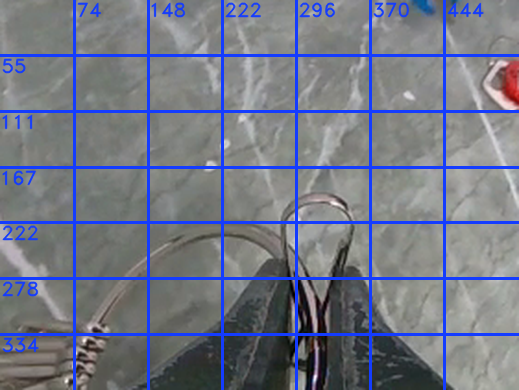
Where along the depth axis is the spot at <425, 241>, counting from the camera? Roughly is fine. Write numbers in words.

twenty-seven centimetres

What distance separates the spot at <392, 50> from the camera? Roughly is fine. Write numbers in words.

thirty centimetres

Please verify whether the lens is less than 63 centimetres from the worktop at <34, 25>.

yes

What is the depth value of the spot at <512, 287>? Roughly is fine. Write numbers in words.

twenty-seven centimetres

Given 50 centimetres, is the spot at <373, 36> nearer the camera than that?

yes

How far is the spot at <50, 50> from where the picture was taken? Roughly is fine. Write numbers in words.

twenty-six centimetres

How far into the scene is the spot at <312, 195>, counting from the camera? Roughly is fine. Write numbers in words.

twenty-six centimetres

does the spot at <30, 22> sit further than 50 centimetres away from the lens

no

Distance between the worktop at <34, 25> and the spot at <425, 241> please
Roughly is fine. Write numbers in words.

sixteen centimetres

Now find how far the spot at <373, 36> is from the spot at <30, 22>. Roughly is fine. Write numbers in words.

fourteen centimetres

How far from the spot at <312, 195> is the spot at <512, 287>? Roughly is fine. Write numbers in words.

nine centimetres

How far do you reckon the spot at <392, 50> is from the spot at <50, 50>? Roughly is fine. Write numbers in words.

fourteen centimetres

